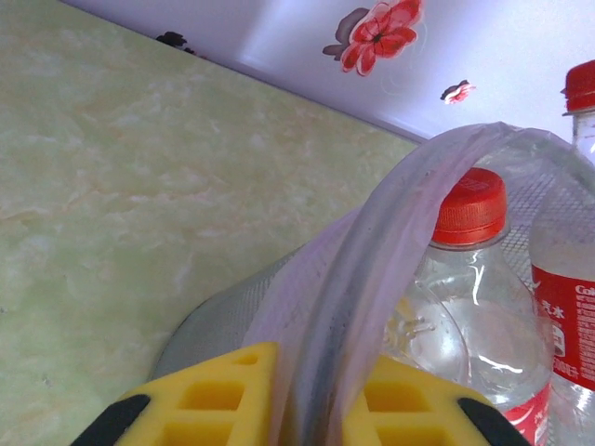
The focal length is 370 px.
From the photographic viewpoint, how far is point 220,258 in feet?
1.185

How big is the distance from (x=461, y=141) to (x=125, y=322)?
0.294 meters

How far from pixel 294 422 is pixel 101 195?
0.311 meters

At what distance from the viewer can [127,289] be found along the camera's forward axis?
311mm

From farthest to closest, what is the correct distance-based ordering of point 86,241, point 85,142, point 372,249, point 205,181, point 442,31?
point 442,31
point 205,181
point 85,142
point 86,241
point 372,249

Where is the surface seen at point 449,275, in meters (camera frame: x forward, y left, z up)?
(0.141, -0.059, -0.020)

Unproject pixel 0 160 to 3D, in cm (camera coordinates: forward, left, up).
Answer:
(29.2, 24.0, 5.0)

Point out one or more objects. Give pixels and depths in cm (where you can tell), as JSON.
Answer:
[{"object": "red-labelled bottle", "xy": [562, 307], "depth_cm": 15.0}, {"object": "clear red-capped bottle", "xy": [469, 279]}]

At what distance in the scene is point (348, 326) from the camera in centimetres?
7.3

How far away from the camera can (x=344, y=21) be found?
0.396 m

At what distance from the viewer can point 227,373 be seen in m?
0.074

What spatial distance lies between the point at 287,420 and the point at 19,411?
0.281 meters

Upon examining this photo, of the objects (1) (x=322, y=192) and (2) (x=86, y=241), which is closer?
(2) (x=86, y=241)

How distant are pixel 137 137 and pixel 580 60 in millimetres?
525

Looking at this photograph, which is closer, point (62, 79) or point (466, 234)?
point (466, 234)

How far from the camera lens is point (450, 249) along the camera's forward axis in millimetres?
133

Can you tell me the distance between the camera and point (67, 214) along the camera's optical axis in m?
0.305

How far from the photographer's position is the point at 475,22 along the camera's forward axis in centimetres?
39.6
